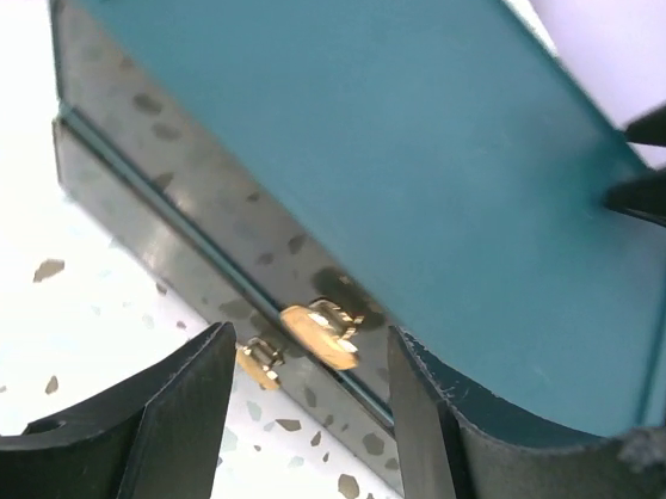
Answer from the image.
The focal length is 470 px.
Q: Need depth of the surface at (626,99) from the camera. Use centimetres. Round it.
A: 64 cm.
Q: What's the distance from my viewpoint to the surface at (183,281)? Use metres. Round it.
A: 0.28 m.
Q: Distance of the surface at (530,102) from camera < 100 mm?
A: No.
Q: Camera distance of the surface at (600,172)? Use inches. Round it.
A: 11 in.
